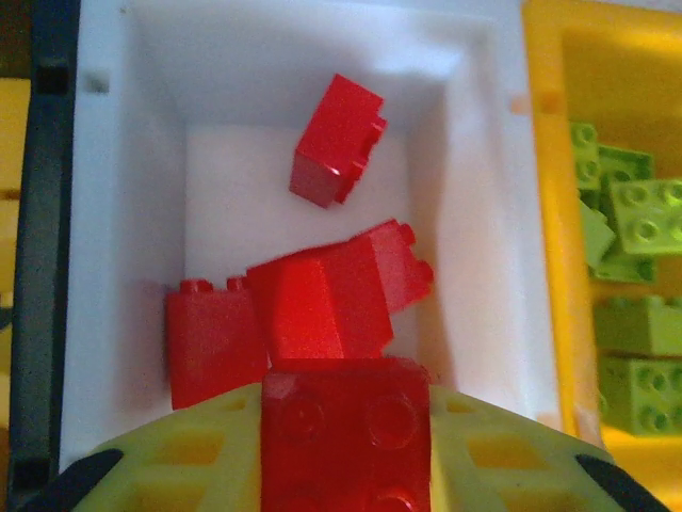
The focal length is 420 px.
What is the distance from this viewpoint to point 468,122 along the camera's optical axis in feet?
0.443

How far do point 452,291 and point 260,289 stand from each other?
6.8 centimetres

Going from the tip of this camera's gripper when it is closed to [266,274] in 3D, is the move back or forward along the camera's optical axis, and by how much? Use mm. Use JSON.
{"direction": "forward", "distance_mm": 45}

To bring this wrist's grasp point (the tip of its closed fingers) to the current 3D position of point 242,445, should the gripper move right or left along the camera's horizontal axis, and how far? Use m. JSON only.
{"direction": "left", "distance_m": 0.017}

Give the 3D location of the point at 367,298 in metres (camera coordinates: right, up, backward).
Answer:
(0.009, -0.014, -0.138)

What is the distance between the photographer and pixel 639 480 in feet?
0.493

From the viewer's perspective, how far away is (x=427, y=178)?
170mm

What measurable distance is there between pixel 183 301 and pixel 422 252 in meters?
0.096

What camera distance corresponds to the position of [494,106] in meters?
0.120

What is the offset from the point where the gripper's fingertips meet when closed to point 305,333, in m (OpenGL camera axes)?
(-0.013, 0.010, -0.039)

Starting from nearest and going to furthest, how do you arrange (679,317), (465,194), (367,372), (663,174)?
(367,372), (465,194), (679,317), (663,174)

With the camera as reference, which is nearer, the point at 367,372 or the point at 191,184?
the point at 367,372

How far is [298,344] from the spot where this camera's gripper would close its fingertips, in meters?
0.043

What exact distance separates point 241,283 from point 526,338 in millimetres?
92

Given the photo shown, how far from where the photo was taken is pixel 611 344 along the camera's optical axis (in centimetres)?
18.6

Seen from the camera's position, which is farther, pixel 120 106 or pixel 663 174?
pixel 663 174

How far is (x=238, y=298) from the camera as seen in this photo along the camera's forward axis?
0.463 feet

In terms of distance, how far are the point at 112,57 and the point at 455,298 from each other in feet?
0.407

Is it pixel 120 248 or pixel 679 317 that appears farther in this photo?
pixel 679 317

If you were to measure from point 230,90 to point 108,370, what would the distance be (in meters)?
0.104

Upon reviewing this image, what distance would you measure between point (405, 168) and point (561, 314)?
0.102 m

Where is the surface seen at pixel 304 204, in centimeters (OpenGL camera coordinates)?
(-1.6, 2.2, -18.2)

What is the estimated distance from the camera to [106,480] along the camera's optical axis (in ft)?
0.183

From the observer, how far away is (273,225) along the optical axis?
0.178 m

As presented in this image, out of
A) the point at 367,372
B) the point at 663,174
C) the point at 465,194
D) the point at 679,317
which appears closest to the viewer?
the point at 367,372

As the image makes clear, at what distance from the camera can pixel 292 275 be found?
0.132m

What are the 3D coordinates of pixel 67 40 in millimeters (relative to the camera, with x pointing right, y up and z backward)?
(-66, 52, -99)
